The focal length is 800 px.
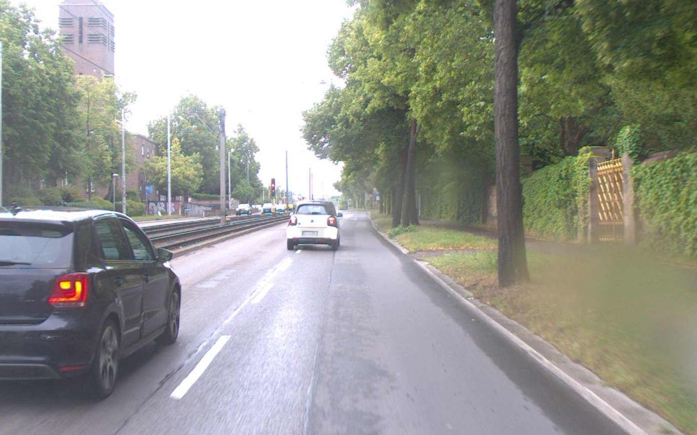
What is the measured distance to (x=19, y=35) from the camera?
191 feet

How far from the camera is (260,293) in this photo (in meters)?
13.5

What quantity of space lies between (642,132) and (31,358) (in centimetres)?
1740

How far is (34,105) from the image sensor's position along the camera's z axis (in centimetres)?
5661

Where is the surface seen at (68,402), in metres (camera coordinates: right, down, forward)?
(-1.83, 1.15, 5.29)

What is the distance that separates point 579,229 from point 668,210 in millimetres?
6816

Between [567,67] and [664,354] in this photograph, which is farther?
[567,67]

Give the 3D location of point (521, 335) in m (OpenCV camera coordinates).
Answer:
(1.90, 1.24, 8.84)

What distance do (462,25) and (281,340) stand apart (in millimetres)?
19158

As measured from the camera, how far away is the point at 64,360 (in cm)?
539

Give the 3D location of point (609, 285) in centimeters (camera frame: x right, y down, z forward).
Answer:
(373, 92, 1146)

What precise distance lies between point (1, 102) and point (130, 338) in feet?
154

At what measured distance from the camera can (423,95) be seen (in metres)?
30.5

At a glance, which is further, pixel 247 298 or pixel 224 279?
pixel 224 279

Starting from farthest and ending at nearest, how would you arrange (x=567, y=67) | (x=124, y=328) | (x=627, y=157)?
(x=627, y=157)
(x=567, y=67)
(x=124, y=328)

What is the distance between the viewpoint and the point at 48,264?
532 cm

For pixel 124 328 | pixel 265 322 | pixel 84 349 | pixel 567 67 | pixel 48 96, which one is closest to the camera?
pixel 84 349

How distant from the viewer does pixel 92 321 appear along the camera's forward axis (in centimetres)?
553

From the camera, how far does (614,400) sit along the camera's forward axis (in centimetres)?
591

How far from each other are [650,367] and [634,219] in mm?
15362

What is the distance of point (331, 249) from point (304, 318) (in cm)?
1421

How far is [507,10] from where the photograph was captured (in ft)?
39.7

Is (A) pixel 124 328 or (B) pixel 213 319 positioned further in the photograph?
(B) pixel 213 319
